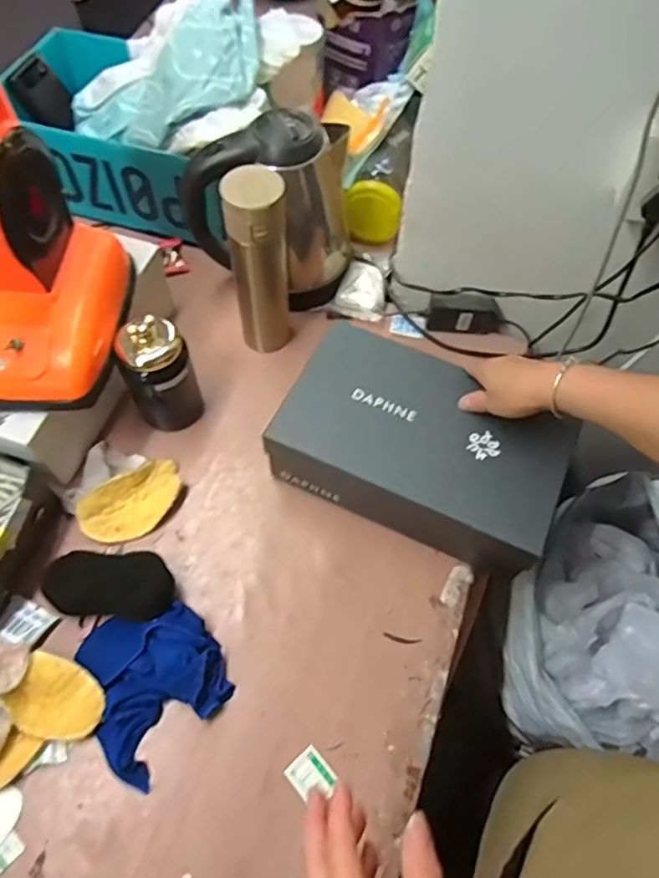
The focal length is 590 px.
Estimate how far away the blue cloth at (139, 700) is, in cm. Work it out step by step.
Endpoints: (89, 632), (148, 793)
True span ≈ 16.8 cm
Span in pixels = sqrt((148 - 89)^2 + (793 - 632)^2) = 171 px
Distance = focal length * true span / span in pixels = 590 * 16.8 / 171 = 58.0 cm
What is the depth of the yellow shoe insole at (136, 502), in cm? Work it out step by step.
Endpoints: (79, 529), (183, 482)
True span ≈ 12.9 cm
Span in pixels = sqrt((183 - 79)^2 + (529 - 482)^2) = 114 px
Distance = focal length * true span / span in pixels = 590 * 12.9 / 114 = 66.8 cm
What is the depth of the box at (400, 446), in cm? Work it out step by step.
Endpoints: (290, 388), (555, 511)
True span ≈ 32.3 cm
Span in pixels = sqrt((555 - 290)^2 + (511 - 388)^2) = 292 px
Distance = focal length * true span / span in pixels = 590 * 32.3 / 292 = 65.3 cm
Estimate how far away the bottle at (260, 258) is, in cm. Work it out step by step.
Endpoints: (251, 165), (260, 353)
True span ≈ 22.3 cm
Span in pixels = sqrt((260 - 251)^2 + (353 - 165)^2) = 188 px
Distance = focal length * true span / span in pixels = 590 * 22.3 / 188 = 70.0 cm
